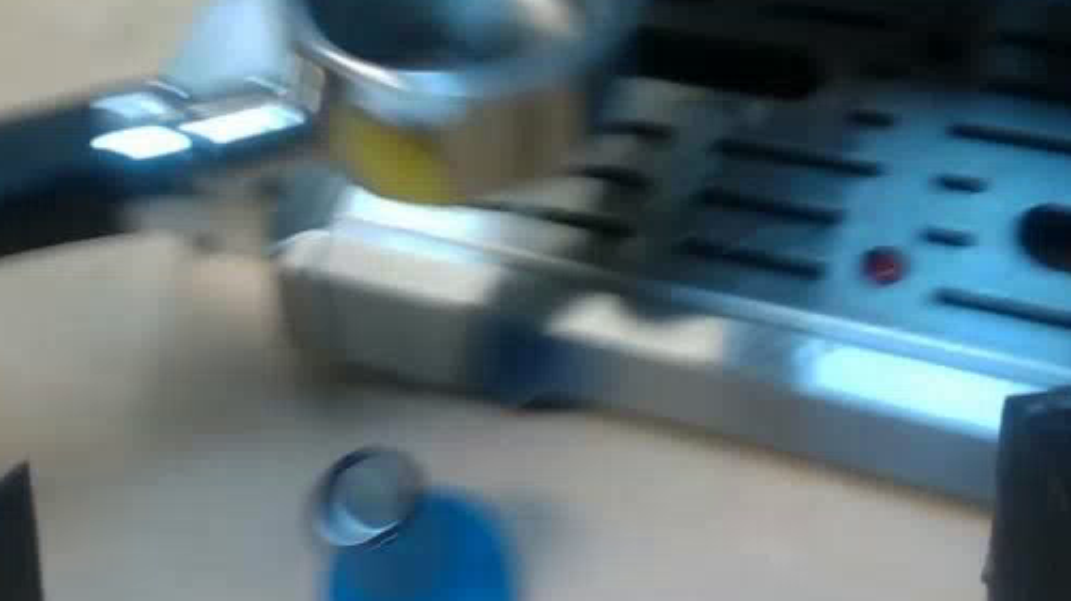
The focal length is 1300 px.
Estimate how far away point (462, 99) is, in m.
0.194
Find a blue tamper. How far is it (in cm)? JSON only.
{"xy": [420, 597], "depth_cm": 31.2}
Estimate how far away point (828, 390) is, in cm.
30.2
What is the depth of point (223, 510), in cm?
36.8
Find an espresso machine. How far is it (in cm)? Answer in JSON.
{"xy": [847, 221], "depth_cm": 31.8}
